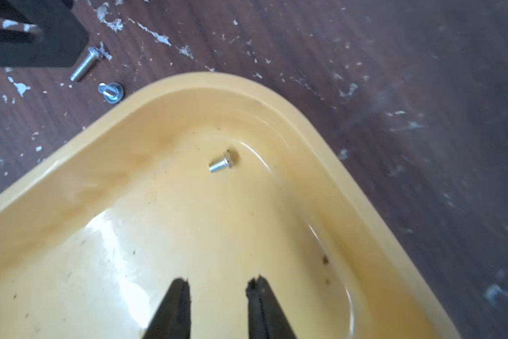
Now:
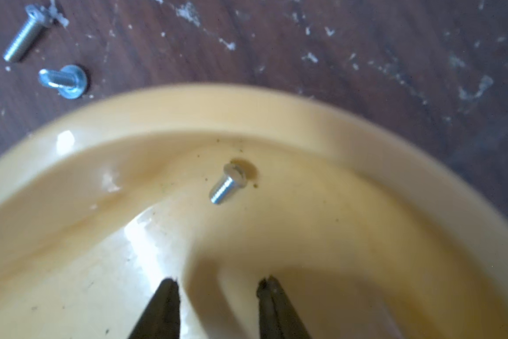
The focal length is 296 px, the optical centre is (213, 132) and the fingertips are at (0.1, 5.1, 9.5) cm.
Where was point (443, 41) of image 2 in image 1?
[329, 65]
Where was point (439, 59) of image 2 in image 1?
[327, 75]
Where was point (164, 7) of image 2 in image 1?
[172, 48]
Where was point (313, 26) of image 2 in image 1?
[259, 58]
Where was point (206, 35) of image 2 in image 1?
[197, 64]
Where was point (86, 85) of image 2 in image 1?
[122, 95]
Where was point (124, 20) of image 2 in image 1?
[147, 56]
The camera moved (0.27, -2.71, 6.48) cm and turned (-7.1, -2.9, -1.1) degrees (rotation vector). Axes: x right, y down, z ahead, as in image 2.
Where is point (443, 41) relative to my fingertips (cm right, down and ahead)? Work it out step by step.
In image 1: (329, 65)
Lens distortion: small
Without the rotation = (329, 65) rotated by (7.1, 2.9, 1.1) degrees = (353, 26)
Shift in x = 353 - 443 = -90 px
Pixels from centre = 353 - 213 = 140 px
Depth = (focal length * move right - pixels from centre * move ahead) / shift = (296 * 0.27 - 140 * 6.48) / (-90) = (79.92 - 907.2) / (-90) = -827.28 / (-90) = 9.2 cm
Right of the camera ≈ 7.2 cm
Down from the camera ≈ -2.6 cm
Offset = (right, down, depth) - fingertips = (7.2, -2.6, 9.2) - (0.1, 5.1, 9.5) = (7.1, -7.7, -0.3) cm
Would closing now pinch that exact spot? no
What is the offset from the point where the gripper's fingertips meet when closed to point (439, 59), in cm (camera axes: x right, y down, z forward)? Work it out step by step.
In image 1: (327, 75)
Lens distortion: small
Without the rotation = (327, 75) rotated by (7.1, 2.9, 1.1) degrees = (350, 37)
Shift in x = 350 - 439 = -89 px
Pixels from centre = 350 - 213 = 137 px
Depth = (focal length * move right - pixels from centre * move ahead) / shift = (296 * 0.27 - 137 * 6.48) / (-89) = (79.92 - 887.76) / (-89) = -807.84 / (-89) = 9.1 cm
Right of the camera = (x - centre x) * depth / focal length = (439 - 213) * 9.1 / 296 = 6.9 cm
Down from the camera = (y - centre y) * depth / focal length = (59 - 132) * 9.1 / 296 = -2.2 cm
Offset = (right, down, depth) - fingertips = (6.9, -2.2, 9.1) - (0.1, 5.1, 9.5) = (6.8, -7.3, -0.4) cm
Would closing now pinch that exact spot? no
